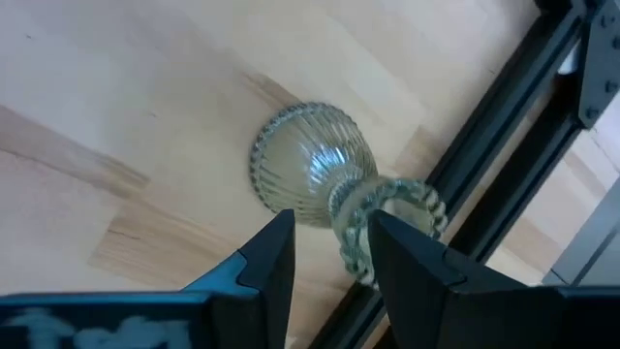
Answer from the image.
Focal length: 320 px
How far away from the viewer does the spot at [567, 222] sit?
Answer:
26.6 cm
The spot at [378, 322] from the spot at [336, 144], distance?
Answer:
12.6 cm
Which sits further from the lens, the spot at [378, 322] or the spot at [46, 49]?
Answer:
the spot at [378, 322]
